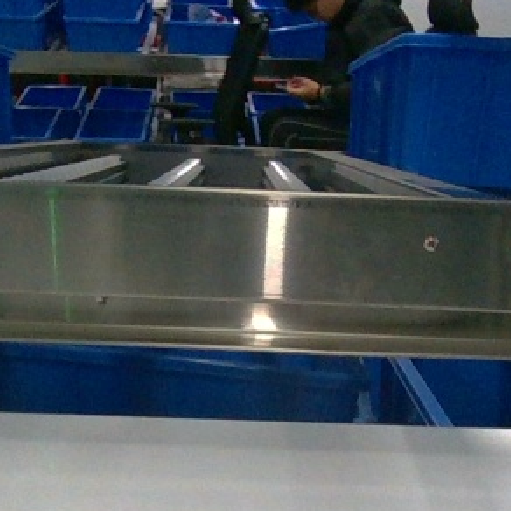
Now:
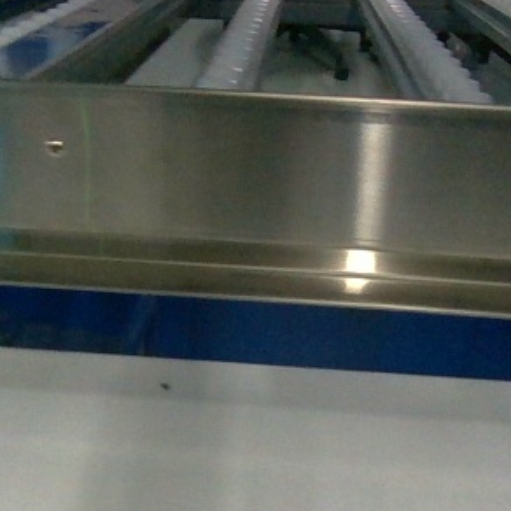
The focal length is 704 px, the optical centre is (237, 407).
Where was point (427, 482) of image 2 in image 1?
[75, 485]
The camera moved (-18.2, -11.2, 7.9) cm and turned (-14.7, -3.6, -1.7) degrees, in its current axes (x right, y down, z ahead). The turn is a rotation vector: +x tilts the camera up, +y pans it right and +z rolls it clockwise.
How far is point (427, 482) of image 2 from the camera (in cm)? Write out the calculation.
Same point in image 1: (75, 485)
Lens distortion: small
With the camera's turn undone = (75, 485) rotated by (14.7, 3.6, 1.7) degrees = (121, 299)
Disparity in x = 121 - 427 = -306 px
Pixels from centre = 121 - 237 = -116 px
Depth = (focal length * move right - pixels from centre * move ahead) / disparity = (704 * (-18.2) - (-116) * 7.9) / (-306) = (-12812.8 - (-916.4)) / (-306) = -11896.4 / (-306) = 38.9 cm
